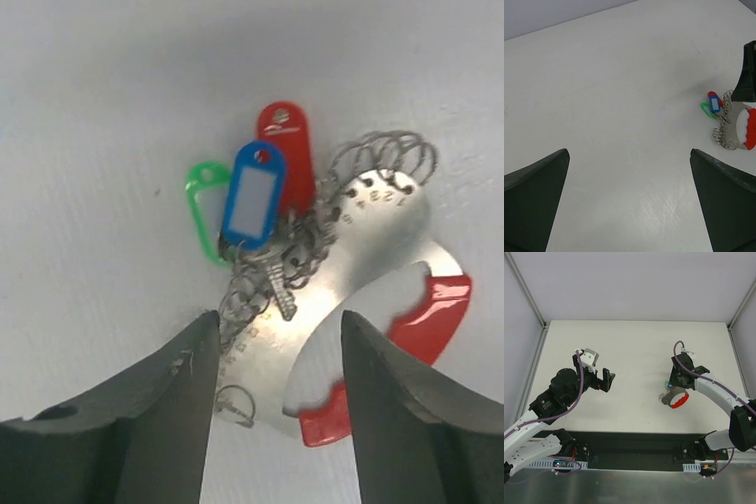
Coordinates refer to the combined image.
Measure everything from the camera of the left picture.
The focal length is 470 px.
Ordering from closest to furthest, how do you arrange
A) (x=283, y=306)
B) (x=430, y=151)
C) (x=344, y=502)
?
(x=430, y=151)
(x=283, y=306)
(x=344, y=502)

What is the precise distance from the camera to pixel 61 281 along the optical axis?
0.236 meters

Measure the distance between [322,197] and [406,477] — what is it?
14.7cm

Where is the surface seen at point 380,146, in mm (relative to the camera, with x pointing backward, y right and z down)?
(-198, 55, -45)

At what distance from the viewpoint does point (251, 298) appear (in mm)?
223

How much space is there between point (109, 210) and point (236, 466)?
0.490 feet

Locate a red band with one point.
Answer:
(432, 321)

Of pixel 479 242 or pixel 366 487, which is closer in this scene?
pixel 366 487

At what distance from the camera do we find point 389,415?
0.270 feet

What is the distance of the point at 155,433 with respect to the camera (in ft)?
0.255

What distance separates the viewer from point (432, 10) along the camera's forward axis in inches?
7.18

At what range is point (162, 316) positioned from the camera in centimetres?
23.3

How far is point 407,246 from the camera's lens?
207mm

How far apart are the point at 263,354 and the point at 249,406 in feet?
0.101

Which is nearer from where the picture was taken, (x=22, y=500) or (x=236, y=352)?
(x=22, y=500)

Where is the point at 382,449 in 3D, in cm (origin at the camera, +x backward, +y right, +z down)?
(-8.8, 2.5, 3.8)

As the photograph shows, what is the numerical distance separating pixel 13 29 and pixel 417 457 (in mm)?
227

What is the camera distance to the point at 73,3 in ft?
0.662
